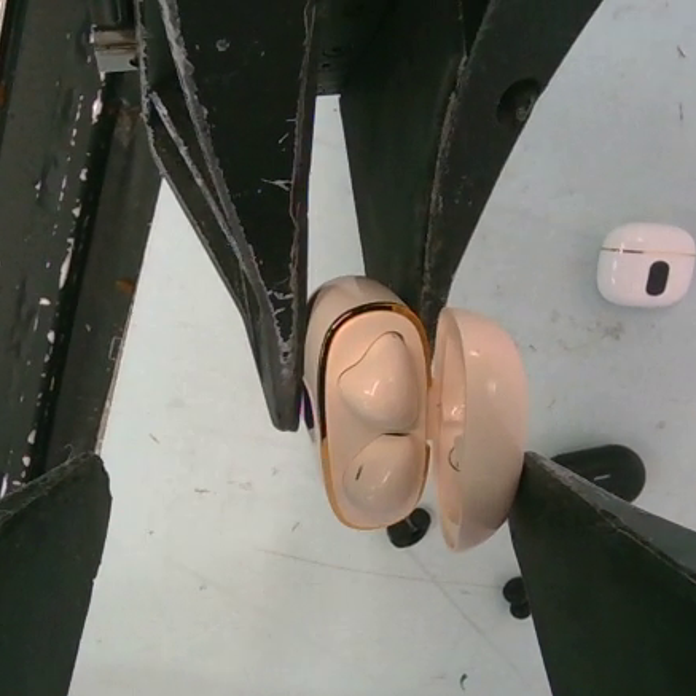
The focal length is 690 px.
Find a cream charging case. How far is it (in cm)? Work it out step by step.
Position in the image: (408, 418)
Endpoints: (306, 392), (524, 437)
Apparent size = √((524 − 306)² + (437 − 392)²) = 223 px
Actual size ≈ 4.3 cm
Distance = focal length × actual size ÷ apparent size = 690 × 4.3 ÷ 223 = 13.3 cm
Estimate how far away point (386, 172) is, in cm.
14.4
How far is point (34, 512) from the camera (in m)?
0.110
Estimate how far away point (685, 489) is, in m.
0.434
